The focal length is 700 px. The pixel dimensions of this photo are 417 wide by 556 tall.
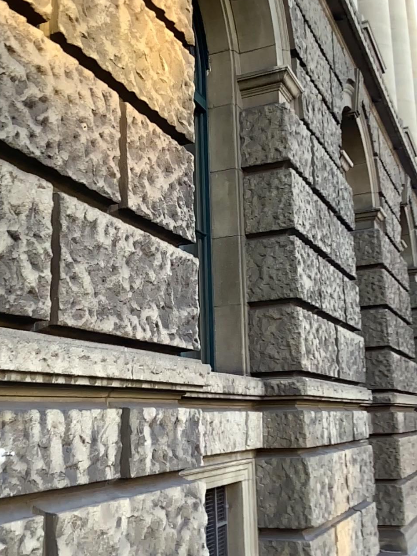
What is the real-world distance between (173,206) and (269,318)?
1.87m

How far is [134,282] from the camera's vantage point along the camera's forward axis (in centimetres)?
273

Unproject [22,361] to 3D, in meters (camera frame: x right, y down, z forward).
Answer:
(-0.53, 0.24, 1.99)

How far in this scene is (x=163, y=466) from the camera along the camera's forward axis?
278 centimetres

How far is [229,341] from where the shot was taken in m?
4.92

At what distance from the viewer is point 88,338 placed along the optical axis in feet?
7.75

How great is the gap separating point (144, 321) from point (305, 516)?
110 inches

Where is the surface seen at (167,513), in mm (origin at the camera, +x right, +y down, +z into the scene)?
(-160, 918, 2749)

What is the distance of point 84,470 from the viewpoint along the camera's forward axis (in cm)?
227

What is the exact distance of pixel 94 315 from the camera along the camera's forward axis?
243cm

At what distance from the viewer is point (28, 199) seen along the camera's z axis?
2148 mm

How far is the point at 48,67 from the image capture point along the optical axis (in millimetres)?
2341

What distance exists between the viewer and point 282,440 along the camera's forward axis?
4794mm

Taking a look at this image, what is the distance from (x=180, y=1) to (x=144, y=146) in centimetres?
98

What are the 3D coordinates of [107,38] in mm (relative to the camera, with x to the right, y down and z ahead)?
(-391, -933, 2729)
